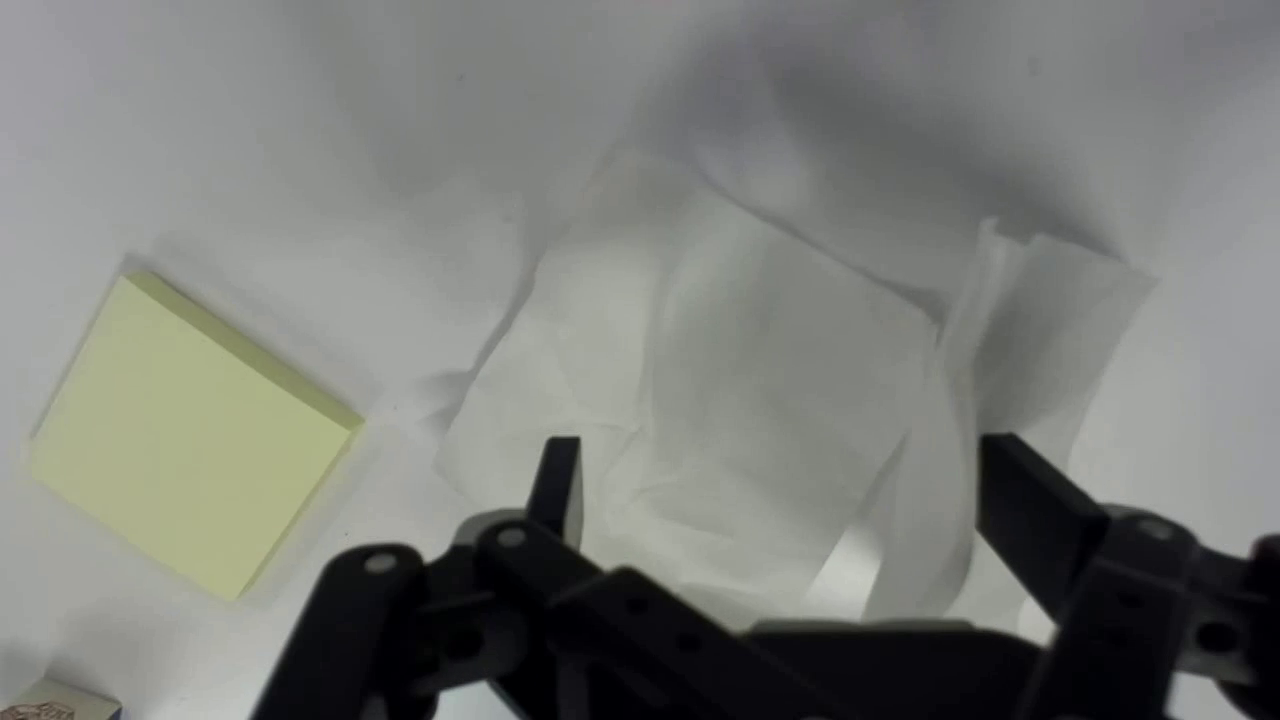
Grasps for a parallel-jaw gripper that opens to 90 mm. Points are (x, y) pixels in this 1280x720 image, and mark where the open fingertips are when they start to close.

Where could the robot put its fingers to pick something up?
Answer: [[68, 359], [317, 522]]

